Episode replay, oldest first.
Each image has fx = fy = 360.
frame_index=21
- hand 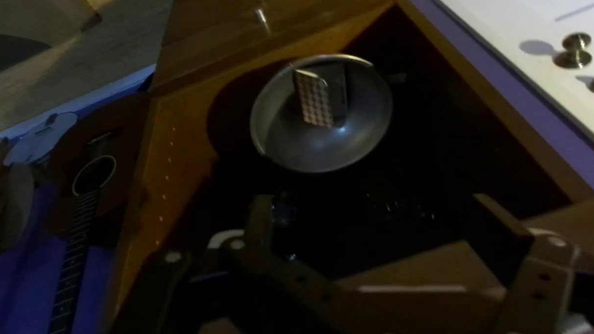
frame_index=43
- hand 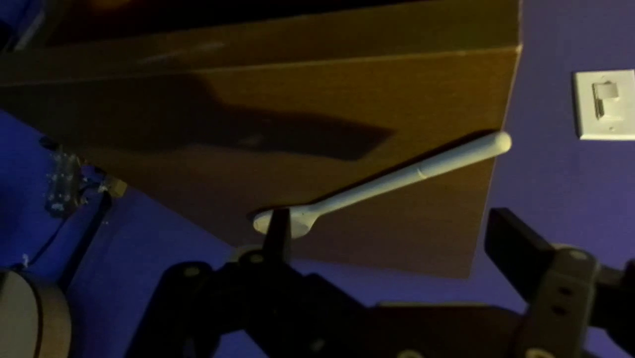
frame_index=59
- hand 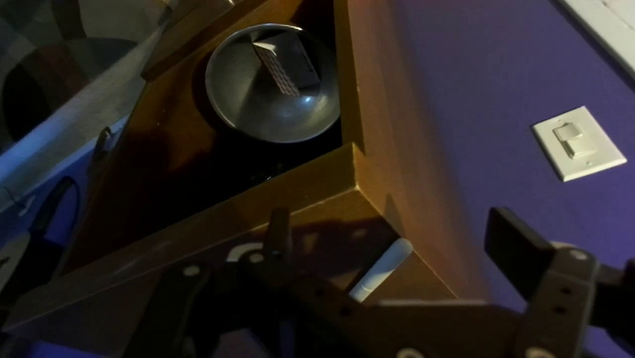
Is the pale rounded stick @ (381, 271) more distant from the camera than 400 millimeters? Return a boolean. False
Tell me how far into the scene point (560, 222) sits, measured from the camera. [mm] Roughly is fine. Roughly 521 millimeters from the viewpoint.
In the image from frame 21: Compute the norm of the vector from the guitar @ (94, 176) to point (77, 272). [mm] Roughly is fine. About 276 millimeters apart.
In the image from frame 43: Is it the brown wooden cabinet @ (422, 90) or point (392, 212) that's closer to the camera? The nearer one is the brown wooden cabinet @ (422, 90).
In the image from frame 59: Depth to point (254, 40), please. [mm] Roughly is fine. Looks like 492 millimeters.
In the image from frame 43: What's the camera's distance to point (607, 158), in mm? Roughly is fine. Its depth is about 521 millimeters.
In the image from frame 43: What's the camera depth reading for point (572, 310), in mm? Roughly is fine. 84 millimeters from the camera.
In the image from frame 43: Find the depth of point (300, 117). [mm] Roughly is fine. 215 millimeters.
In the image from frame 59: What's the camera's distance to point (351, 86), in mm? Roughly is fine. The camera is 259 millimeters from point (351, 86).
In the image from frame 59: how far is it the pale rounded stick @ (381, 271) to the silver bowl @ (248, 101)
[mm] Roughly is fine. Around 403 millimeters.
